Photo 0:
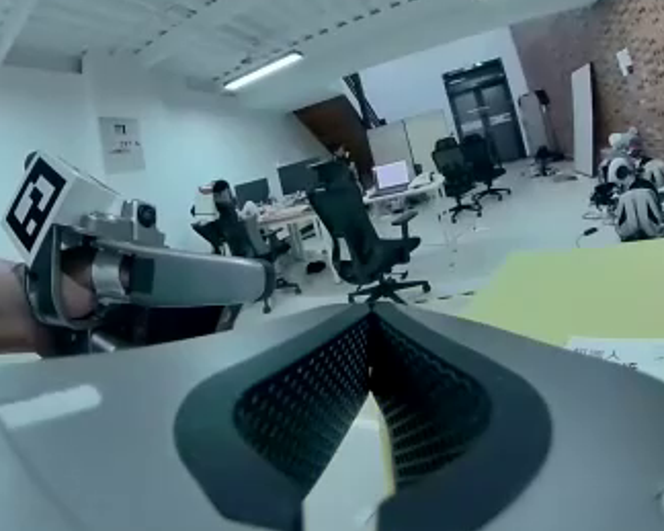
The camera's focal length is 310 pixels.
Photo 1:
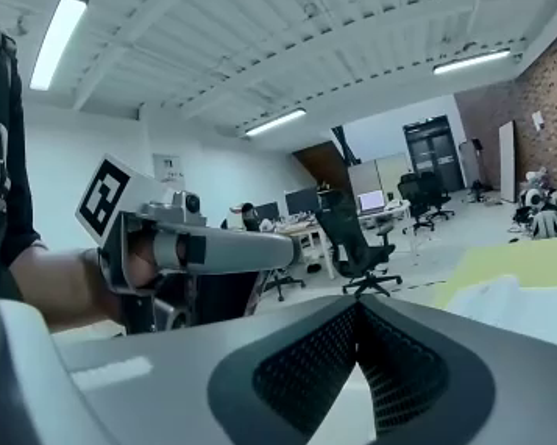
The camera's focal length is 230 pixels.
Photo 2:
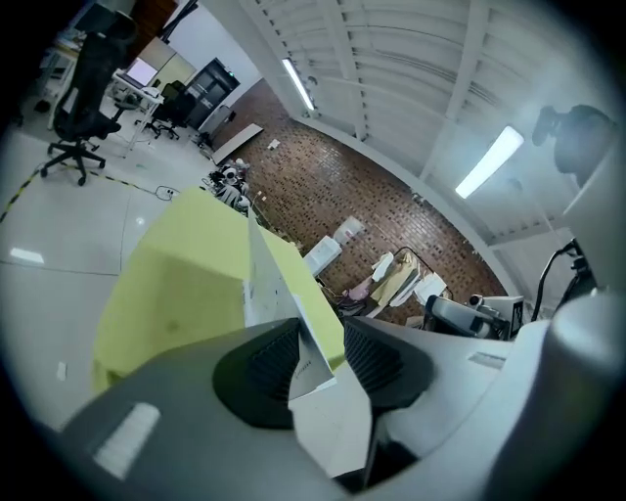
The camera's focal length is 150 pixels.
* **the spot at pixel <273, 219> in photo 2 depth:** 3.04 m
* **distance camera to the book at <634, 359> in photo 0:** 0.31 m
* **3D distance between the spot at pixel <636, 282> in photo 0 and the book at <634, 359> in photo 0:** 0.24 m
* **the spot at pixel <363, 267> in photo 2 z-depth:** 2.36 m
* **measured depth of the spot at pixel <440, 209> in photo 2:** 2.02 m
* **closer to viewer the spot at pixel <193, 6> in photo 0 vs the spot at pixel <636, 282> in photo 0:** the spot at pixel <636, 282> in photo 0
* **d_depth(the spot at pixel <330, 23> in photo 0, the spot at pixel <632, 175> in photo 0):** 0.61 m
